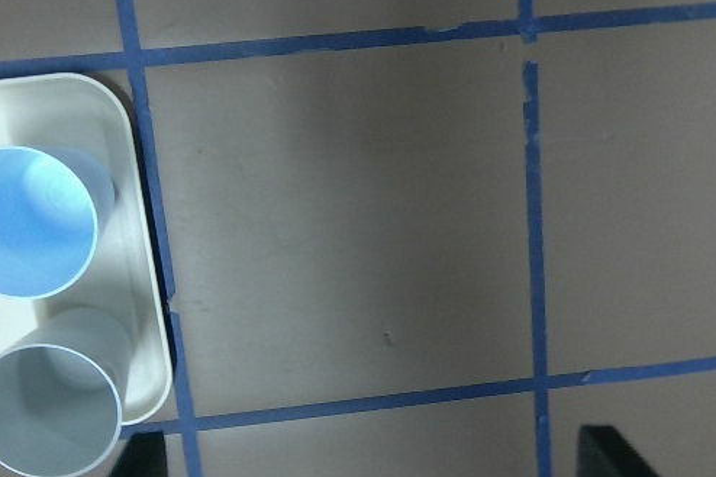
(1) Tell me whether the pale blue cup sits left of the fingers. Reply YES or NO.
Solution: YES
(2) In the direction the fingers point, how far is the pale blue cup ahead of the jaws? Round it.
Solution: About 0.24 meters
